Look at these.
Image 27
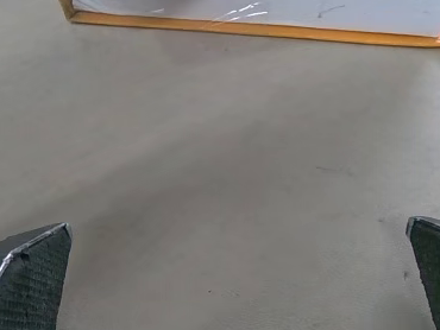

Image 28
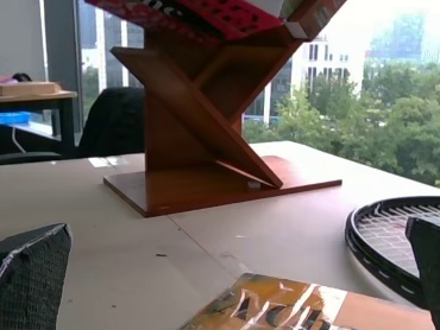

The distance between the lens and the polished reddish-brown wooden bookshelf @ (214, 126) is 0.532 m.
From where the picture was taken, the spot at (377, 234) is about 0.429 m away.
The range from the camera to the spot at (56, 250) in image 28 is 0.090 m.
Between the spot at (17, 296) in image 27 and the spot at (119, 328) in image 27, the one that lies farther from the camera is the spot at (119, 328) in image 27.
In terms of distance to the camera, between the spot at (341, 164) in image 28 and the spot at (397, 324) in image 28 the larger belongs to the spot at (341, 164) in image 28.
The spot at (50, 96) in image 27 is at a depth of 0.165 m.
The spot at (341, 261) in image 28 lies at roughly 0.396 m from the camera.
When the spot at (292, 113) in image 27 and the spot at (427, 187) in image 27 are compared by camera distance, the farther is the spot at (292, 113) in image 27.
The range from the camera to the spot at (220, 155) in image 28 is 0.633 m.
